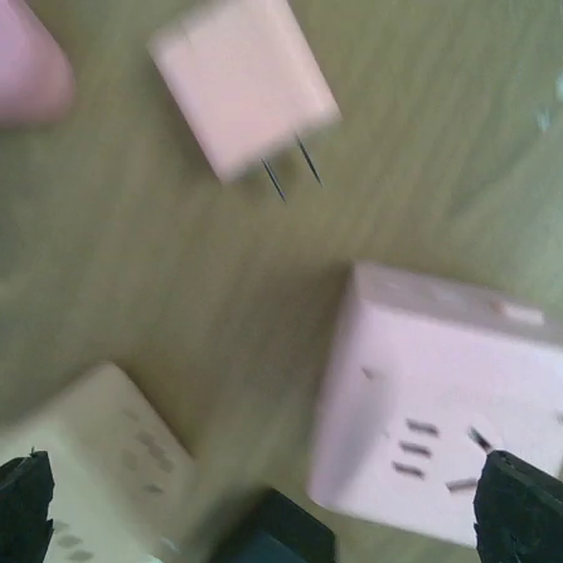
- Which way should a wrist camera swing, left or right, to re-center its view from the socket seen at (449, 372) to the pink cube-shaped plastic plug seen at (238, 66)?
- left
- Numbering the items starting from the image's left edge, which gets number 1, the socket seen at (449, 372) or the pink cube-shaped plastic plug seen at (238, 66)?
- the pink cube-shaped plastic plug
